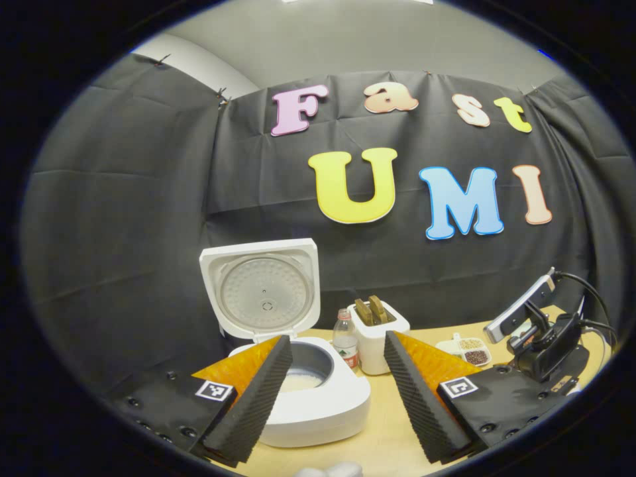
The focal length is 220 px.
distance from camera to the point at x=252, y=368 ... 9.3 centimetres
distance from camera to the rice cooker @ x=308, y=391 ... 26.0 centimetres
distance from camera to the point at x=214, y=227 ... 92.6 centimetres
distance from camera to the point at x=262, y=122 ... 90.2 centimetres
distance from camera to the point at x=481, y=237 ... 67.9 centimetres
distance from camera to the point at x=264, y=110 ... 90.6 centimetres
